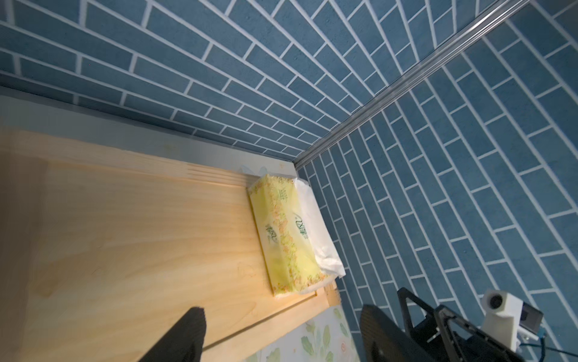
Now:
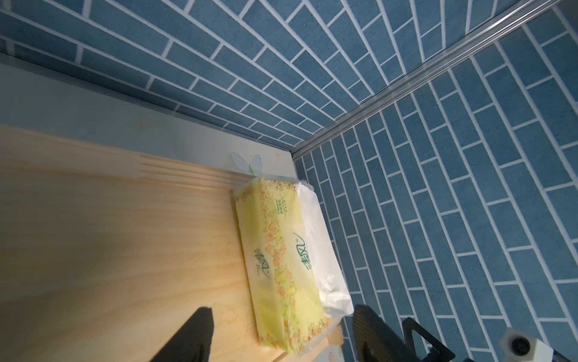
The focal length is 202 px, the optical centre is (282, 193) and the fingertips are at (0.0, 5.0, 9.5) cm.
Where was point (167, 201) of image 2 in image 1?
[203, 193]
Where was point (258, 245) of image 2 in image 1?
[267, 221]
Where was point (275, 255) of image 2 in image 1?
[280, 225]
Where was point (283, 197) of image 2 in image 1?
[284, 187]
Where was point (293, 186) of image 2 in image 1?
[291, 181]
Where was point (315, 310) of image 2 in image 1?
[312, 267]
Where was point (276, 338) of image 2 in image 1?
[284, 283]
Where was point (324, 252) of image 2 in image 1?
[319, 230]
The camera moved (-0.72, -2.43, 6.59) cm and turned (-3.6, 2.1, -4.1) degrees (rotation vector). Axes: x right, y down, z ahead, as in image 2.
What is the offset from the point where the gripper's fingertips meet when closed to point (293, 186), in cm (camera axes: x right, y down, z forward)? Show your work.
In image 1: (291, 181)
Lens distortion: small
With the camera's turn undone = (291, 181) rotated by (3.6, -2.1, 4.1) degrees = (285, 169)
Shift in y = 169 - 186 = -17 px
Pixels from centre = 169 - 193 = -24 px
Depth = (focal length · move down - pixels from centre · move ahead) / shift = (202 · (-2.43) - (-24) · 6.59) / (-17) = (-490.86 - (-158.16)) / (-17) = -332.7 / (-17) = 19.6 cm
Right of the camera = (x - centre x) · depth / focal length = (293 - 282) · 19.6 / 202 = 1.1 cm
Down from the camera = (y - centre y) · depth / focal length = (186 - 193) · 19.6 / 202 = -0.7 cm
Offset = (right, down, depth) - fingertips = (1.1, -0.7, 19.6) - (0.0, 5.0, 9.5) = (1.1, -5.7, 10.1) cm
Between the fingers? no
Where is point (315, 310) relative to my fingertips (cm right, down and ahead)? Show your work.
In image 1: (312, 267)
Lens distortion: small
With the camera's turn undone = (312, 267) rotated by (3.6, -2.1, 4.1) degrees = (299, 254)
Shift in y = 254 - 310 = -56 px
Pixels from centre = 254 - 193 = 61 px
Depth = (focal length · move down - pixels from centre · move ahead) / shift = (202 · (-2.43) - 61 · 6.59) / (-56) = (-490.86 - 401.99) / (-56) = -892.85 / (-56) = 15.9 cm
Right of the camera ≈ 2.6 cm
Down from the camera ≈ 8.6 cm
Offset = (right, down, depth) - fingertips = (2.6, 8.6, 15.9) - (0.0, 5.0, 9.5) = (2.6, 3.6, 6.4) cm
Between the fingers? no
